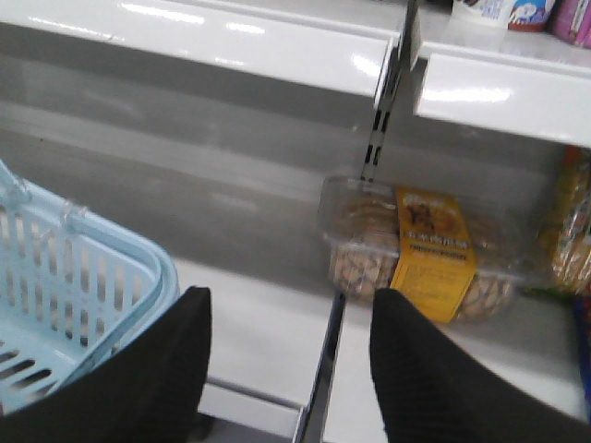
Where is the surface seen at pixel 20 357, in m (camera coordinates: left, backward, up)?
(0.243, -0.410, -0.132)

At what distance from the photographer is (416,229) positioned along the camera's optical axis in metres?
0.482

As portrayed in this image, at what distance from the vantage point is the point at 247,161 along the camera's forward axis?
69.6 centimetres

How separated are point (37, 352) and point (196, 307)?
1.321 feet

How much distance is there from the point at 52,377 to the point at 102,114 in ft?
1.466

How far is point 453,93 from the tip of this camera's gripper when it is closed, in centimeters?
15.1

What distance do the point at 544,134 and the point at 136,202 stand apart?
0.544 meters

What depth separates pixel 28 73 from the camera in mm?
731

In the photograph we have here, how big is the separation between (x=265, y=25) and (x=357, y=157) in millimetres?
411

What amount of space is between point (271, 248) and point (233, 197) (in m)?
0.134

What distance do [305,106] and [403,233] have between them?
25.3 cm

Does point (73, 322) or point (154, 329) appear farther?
point (73, 322)

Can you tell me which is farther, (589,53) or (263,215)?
(263,215)

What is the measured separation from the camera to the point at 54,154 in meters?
0.738

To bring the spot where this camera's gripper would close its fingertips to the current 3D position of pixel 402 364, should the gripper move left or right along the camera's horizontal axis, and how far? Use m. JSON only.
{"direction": "right", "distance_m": 0.022}

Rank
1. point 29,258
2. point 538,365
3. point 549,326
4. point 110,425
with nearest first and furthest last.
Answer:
1. point 110,425
2. point 29,258
3. point 538,365
4. point 549,326

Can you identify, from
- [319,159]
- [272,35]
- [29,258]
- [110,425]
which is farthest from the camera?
[319,159]

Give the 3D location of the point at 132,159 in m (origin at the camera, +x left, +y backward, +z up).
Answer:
(0.263, -0.747, 0.080)

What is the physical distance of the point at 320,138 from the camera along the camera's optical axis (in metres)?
0.650

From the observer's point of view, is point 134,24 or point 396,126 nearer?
point 134,24

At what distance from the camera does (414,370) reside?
3.50 inches

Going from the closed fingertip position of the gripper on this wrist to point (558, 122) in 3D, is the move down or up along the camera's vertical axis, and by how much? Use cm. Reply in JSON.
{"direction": "up", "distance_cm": 7.0}

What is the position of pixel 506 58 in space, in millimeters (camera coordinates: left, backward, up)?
(-100, -218, 71)

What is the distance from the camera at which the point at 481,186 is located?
61.9 cm

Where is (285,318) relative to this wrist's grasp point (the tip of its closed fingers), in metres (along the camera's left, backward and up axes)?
(0.009, -0.358, -0.085)

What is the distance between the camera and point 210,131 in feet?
2.263

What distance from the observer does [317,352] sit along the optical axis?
0.445m
